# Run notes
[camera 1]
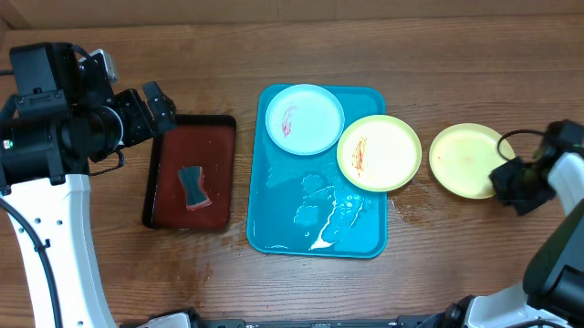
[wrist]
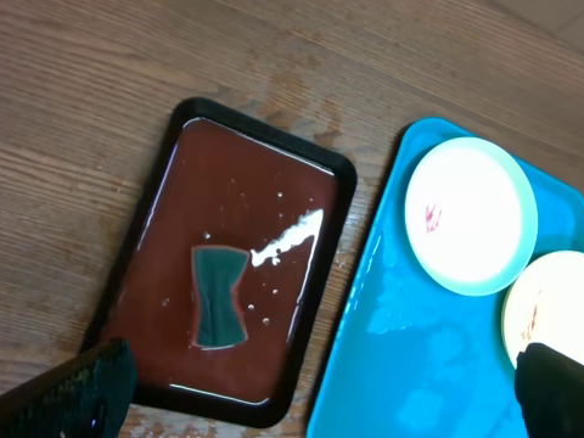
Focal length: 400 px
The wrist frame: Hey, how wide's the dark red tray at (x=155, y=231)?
19.7 cm

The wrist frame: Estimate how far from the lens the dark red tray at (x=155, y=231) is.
37.1 cm

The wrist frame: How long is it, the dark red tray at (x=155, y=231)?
28.6 cm

